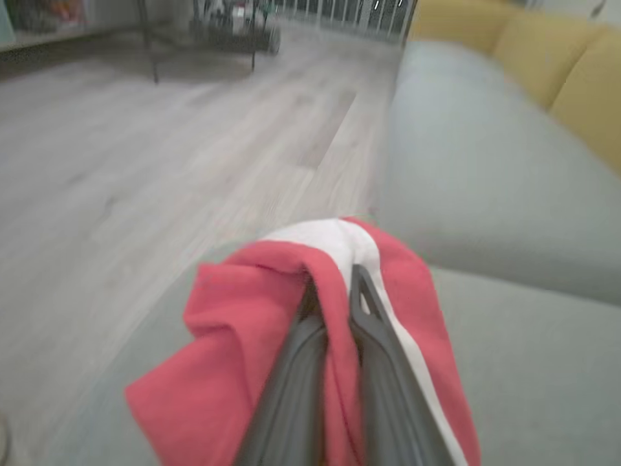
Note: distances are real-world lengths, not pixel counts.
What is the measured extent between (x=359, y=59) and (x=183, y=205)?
234.1 cm

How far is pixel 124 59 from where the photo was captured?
1779 mm

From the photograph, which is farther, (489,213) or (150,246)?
(150,246)

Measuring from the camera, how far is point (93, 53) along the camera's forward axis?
5.861 feet

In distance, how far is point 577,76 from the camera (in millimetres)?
1040

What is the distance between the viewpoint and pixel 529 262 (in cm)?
45.3

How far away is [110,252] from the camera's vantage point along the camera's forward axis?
0.817 metres

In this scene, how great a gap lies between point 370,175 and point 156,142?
80.6 centimetres

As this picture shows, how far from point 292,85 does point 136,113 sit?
2.928ft

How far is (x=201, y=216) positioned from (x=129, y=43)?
175.9 cm

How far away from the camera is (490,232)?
46.2 centimetres

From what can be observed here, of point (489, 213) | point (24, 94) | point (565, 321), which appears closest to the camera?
point (565, 321)

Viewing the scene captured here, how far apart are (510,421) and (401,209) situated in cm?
42.3

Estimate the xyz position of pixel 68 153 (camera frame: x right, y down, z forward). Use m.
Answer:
(-0.793, -0.260, 1.065)

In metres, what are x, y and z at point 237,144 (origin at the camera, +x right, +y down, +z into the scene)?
(-0.284, -0.345, 1.248)

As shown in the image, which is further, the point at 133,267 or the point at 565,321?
the point at 133,267

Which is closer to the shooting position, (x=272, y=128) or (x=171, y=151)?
(x=171, y=151)

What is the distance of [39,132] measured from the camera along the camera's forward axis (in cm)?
113.2

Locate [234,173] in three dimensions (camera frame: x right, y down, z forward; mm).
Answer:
(-261, -207, 1106)

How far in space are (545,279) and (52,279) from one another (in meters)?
0.985

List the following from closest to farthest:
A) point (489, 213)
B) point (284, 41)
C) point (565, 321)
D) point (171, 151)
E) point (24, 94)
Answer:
point (565, 321) → point (489, 213) → point (171, 151) → point (24, 94) → point (284, 41)

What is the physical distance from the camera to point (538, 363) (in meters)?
0.259

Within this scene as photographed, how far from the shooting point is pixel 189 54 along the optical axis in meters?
1.997
